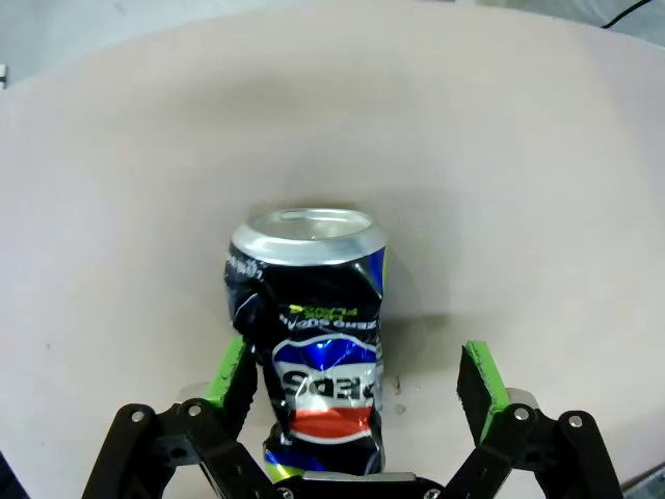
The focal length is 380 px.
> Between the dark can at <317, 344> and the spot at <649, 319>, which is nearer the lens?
the dark can at <317, 344>
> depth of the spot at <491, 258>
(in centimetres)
14.8 cm
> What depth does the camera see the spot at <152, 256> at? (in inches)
5.9 in
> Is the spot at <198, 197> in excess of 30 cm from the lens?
no
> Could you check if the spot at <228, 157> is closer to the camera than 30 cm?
yes
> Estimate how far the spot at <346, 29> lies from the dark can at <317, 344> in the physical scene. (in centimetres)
11.6 cm
